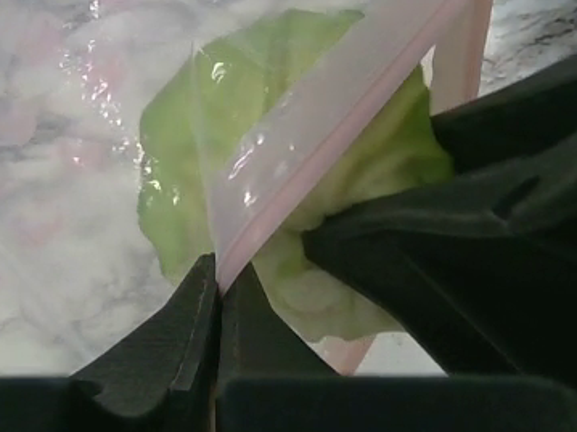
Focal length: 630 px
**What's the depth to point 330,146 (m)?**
About 0.128 meters.

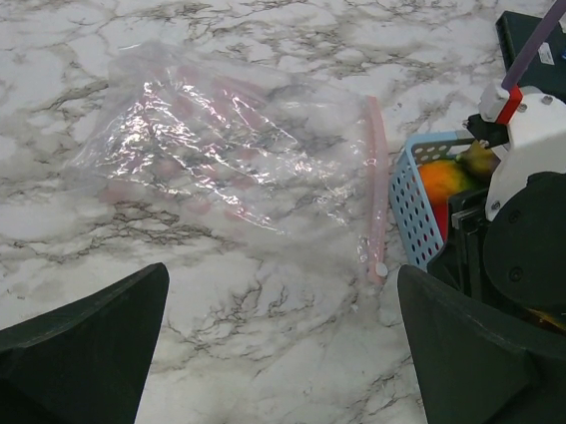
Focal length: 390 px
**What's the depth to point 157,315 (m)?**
About 0.139 meters.

